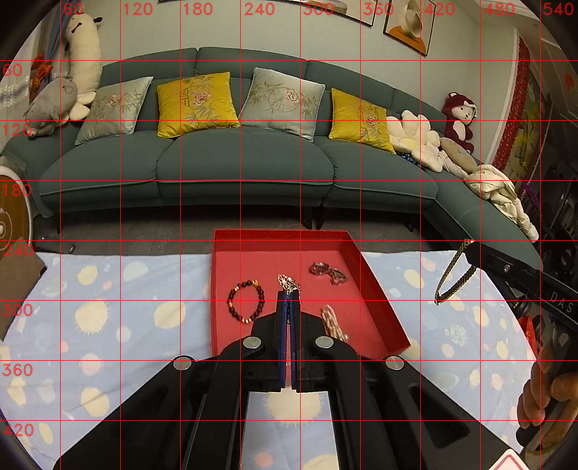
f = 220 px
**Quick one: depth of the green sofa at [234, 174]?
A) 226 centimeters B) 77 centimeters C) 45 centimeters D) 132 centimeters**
B

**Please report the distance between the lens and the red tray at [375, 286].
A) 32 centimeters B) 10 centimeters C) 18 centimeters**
A

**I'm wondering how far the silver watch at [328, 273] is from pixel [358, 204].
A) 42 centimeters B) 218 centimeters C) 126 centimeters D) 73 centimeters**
D

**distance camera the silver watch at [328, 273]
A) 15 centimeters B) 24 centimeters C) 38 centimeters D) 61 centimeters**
C

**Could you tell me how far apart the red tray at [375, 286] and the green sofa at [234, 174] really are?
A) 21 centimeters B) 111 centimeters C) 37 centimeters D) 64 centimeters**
D

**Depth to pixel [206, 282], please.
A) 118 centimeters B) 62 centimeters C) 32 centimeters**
C

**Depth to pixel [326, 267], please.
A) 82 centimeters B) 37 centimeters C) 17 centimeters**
B

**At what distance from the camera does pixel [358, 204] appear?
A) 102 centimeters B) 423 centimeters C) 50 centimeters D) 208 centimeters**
A

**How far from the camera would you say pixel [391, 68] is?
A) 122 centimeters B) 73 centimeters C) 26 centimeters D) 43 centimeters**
A

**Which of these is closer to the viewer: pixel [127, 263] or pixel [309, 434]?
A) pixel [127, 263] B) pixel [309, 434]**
B

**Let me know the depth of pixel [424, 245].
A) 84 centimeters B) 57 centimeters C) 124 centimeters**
C

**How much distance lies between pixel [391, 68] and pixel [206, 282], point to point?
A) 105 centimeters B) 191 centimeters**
B

